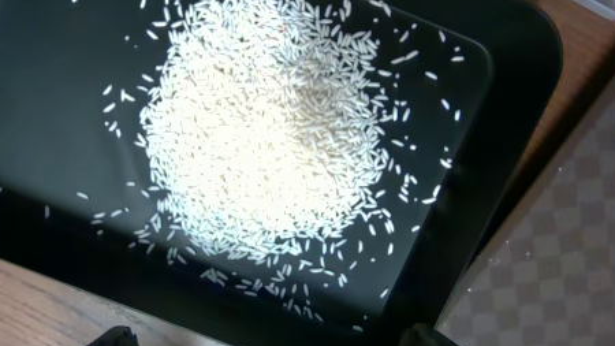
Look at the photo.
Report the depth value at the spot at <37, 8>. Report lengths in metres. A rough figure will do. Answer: 0.21 metres
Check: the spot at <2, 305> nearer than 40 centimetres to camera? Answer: Yes
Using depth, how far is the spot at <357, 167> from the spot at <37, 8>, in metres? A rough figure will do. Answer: 0.18 metres
